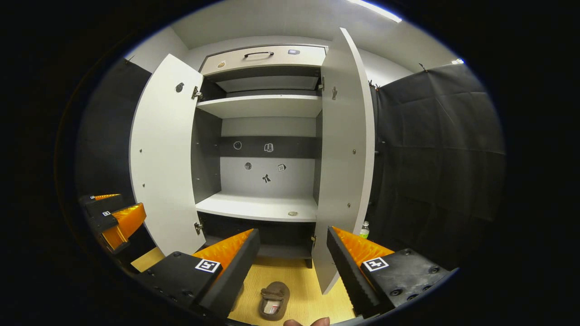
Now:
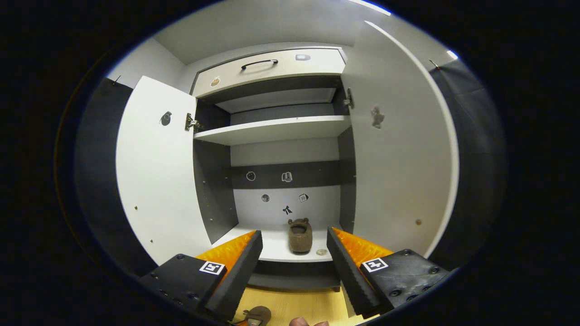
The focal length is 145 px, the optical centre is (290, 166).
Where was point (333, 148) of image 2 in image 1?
[311, 126]
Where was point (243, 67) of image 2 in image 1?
[245, 55]
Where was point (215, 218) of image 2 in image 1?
[202, 181]
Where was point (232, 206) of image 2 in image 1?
[217, 172]
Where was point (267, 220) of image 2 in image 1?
[248, 187]
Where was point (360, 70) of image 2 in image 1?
[332, 63]
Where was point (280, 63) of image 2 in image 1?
[275, 55]
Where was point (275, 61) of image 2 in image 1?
[272, 53]
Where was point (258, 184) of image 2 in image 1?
[243, 152]
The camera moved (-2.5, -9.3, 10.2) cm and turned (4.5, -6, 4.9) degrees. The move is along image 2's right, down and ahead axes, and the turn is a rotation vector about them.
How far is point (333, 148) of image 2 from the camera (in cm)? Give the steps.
In image 1: (311, 126)
Lens distortion: too large to triangulate
Depth ≈ 61.1 cm
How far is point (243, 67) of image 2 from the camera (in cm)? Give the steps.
In image 1: (245, 55)
Lens distortion: too large to triangulate
Depth ≈ 33.5 cm
